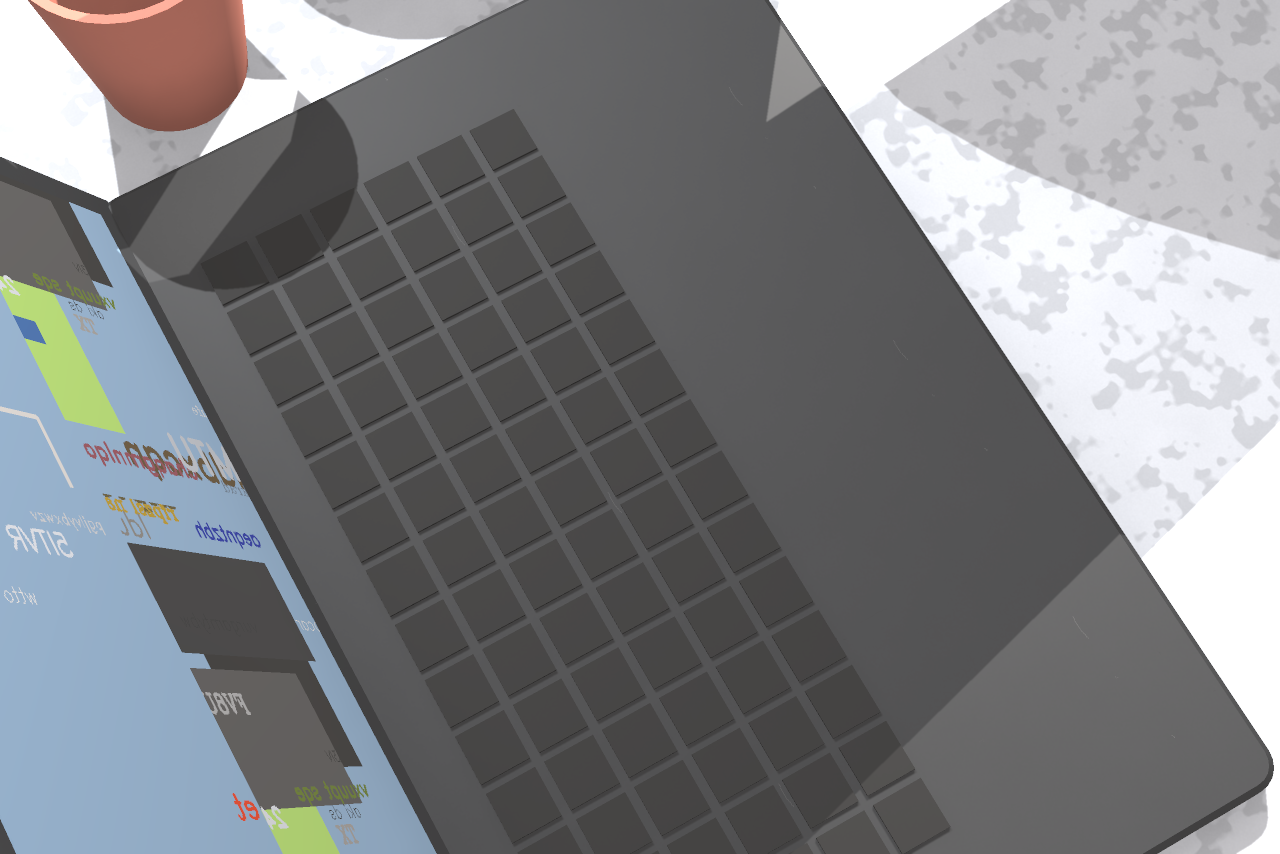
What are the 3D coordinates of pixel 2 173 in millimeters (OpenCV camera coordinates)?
(-185, -73, 615)

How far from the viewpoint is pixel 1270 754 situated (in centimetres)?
61.4

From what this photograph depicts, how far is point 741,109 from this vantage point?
0.68 m

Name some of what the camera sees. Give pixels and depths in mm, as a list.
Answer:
- laptop (559,491): 637 mm

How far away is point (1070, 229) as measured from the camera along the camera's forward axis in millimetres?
681

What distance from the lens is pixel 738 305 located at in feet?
2.16

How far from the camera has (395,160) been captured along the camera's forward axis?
0.68 meters

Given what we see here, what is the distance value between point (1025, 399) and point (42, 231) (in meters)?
0.30

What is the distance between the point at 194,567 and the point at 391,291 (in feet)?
0.42

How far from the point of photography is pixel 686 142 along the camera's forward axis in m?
0.68

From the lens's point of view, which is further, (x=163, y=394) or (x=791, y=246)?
(x=791, y=246)

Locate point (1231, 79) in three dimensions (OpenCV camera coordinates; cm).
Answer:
(19.5, -11.5, 70.0)

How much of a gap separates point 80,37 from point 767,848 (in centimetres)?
30.8

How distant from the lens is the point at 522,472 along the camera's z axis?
640mm

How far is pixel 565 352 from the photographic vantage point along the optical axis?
0.65 meters

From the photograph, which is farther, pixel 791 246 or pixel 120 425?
pixel 791 246

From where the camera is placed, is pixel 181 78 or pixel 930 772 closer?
pixel 930 772

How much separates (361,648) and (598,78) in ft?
0.66
